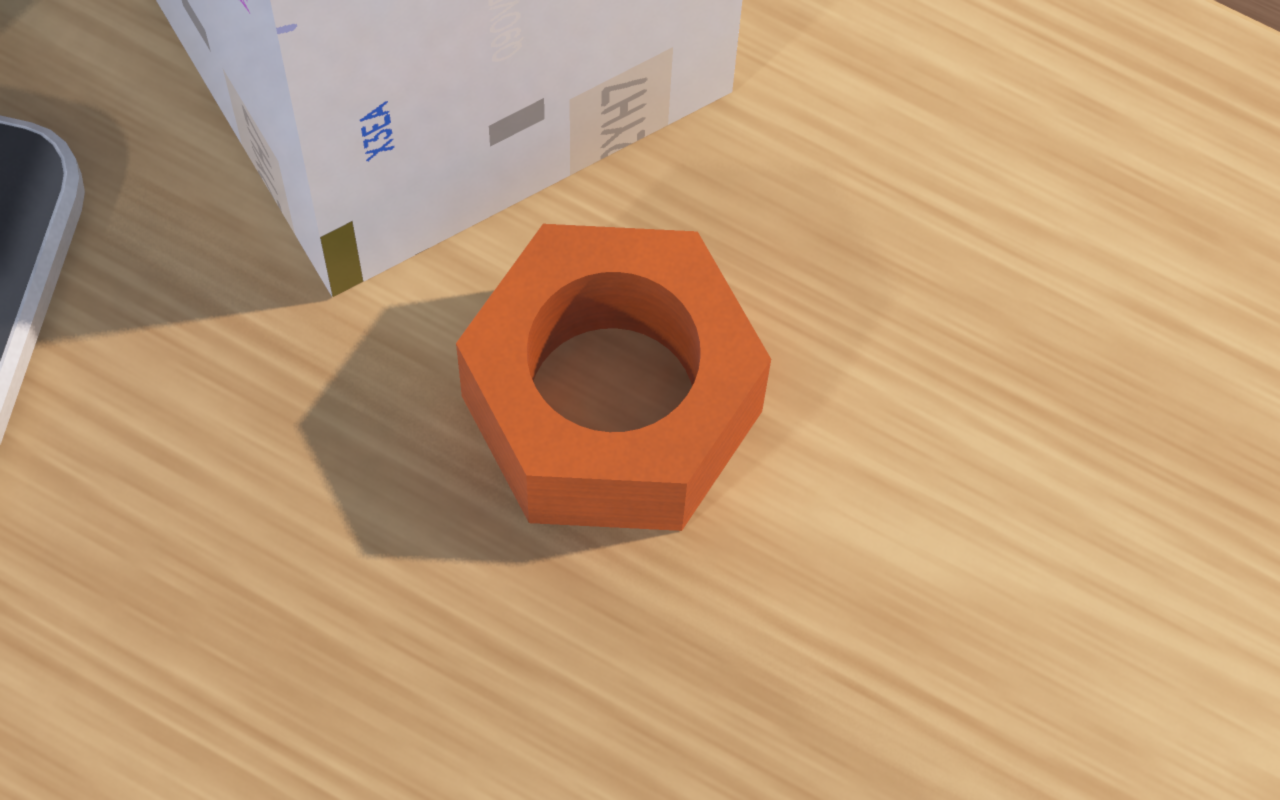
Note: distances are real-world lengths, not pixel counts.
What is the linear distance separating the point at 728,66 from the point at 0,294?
0.372ft

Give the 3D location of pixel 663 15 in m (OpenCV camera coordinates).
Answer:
(0.003, -0.054, 0.381)

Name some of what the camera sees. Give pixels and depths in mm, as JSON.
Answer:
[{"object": "nut", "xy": [637, 298], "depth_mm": 391}]

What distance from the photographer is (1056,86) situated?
0.42 m

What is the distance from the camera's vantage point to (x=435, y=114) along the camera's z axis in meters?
0.37

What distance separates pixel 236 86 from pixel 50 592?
77mm

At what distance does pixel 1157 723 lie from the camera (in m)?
0.38

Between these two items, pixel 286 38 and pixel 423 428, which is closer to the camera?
pixel 286 38

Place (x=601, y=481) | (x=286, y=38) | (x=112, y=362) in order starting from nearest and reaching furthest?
(x=286, y=38)
(x=601, y=481)
(x=112, y=362)

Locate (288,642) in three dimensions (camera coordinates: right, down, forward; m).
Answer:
(-0.050, 0.034, 0.383)

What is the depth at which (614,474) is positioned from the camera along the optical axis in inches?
14.64

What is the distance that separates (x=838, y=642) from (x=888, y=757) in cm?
1.8

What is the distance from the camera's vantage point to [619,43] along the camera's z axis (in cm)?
38.1

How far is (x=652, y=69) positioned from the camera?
0.39 m

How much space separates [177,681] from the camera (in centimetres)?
38.1

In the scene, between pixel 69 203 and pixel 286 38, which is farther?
pixel 69 203

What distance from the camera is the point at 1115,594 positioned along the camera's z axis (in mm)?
388

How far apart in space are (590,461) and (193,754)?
0.07 meters
